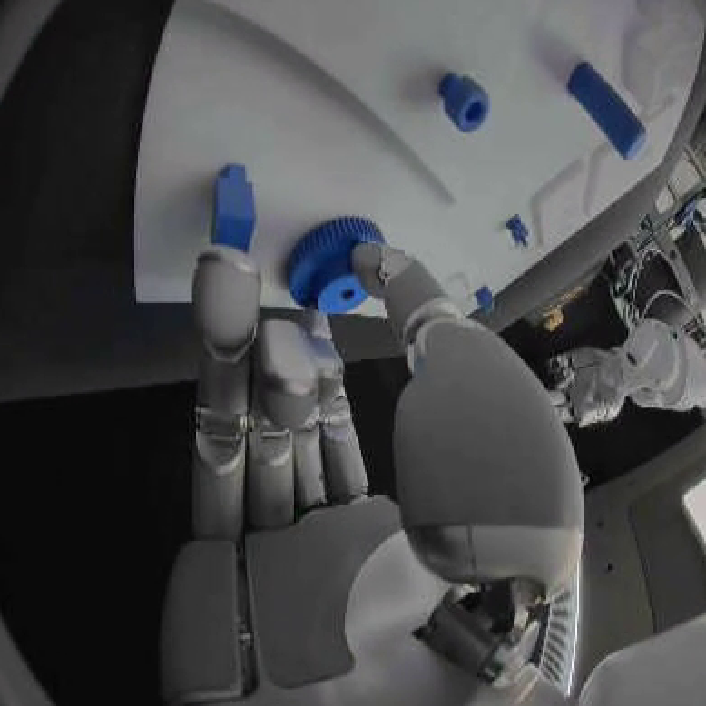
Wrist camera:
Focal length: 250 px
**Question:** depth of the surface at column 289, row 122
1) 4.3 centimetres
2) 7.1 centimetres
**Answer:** 2)

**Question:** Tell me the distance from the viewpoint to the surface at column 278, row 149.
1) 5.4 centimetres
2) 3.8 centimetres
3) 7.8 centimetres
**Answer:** 3)

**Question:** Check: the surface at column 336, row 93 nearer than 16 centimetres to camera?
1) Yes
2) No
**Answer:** 1)

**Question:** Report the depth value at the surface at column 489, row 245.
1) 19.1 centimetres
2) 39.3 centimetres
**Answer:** 1)

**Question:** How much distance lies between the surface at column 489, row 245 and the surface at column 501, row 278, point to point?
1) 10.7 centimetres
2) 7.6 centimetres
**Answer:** 1)

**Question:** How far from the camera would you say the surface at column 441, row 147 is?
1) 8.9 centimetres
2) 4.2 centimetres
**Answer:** 1)

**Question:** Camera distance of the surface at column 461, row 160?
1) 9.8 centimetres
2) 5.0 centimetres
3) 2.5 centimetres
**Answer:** 1)

